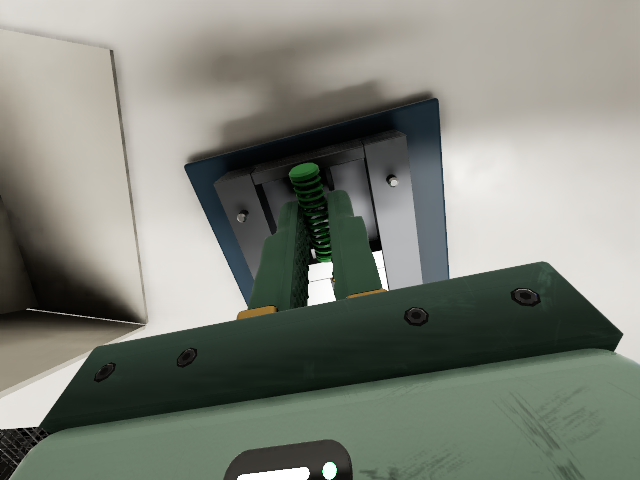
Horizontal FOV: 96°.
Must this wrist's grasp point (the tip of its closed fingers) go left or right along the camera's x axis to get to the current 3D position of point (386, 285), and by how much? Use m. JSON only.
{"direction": "right", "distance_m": 0.042}

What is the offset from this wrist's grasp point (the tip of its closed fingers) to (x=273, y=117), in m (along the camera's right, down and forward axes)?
(-0.025, -0.056, 0.015)

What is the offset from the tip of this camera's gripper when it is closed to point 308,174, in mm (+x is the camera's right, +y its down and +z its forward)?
(-4, -14, -25)

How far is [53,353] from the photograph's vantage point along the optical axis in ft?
0.530

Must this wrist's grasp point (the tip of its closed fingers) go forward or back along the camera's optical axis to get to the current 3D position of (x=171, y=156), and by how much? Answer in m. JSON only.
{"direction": "forward", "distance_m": 0.026}

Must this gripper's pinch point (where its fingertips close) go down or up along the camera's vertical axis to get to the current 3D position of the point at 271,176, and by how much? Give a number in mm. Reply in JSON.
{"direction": "up", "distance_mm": 18}

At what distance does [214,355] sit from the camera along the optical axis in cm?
6.3

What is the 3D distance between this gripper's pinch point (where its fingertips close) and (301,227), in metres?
0.020

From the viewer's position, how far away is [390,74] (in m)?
0.156

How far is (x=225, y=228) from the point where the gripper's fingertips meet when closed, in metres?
0.072

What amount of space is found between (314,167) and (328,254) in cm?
4.9

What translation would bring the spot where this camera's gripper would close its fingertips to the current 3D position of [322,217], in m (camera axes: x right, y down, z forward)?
(0.003, 0.003, -0.011)

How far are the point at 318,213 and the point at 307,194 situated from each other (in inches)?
0.44

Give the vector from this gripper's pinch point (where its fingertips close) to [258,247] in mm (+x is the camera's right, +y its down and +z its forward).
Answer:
(-34, 19, 16)

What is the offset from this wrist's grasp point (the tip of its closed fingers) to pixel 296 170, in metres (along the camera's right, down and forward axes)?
(-0.009, -0.017, -0.020)

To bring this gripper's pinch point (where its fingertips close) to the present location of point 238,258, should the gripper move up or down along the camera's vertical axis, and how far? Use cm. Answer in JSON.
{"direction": "down", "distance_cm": 2.7}

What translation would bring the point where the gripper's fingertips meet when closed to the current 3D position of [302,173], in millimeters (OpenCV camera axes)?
(-6, -15, -25)

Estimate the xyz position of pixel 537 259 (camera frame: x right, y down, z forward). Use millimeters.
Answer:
(155, 14, 206)

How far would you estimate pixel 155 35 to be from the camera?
15.0 centimetres
